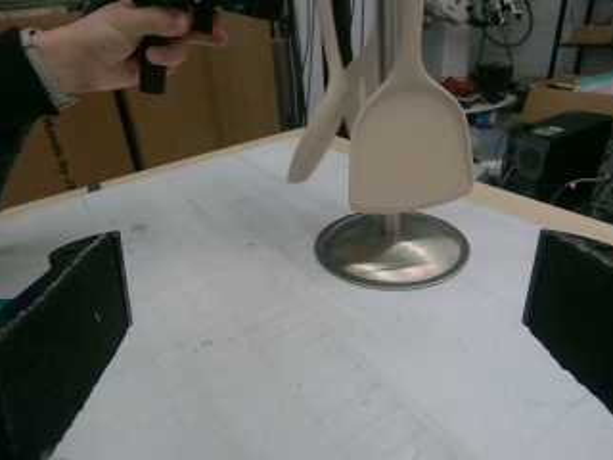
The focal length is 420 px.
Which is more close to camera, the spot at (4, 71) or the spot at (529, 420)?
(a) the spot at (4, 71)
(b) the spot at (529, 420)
(b)
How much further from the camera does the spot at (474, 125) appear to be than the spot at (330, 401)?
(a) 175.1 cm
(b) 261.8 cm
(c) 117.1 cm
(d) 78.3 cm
(b)
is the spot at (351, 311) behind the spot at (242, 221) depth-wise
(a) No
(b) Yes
(a)
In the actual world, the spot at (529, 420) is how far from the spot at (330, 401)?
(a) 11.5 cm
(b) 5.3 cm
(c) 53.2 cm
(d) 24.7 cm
(a)
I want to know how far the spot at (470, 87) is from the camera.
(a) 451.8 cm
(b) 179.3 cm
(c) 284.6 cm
(c)
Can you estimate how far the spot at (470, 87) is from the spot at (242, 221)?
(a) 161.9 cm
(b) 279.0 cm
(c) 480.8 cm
(b)
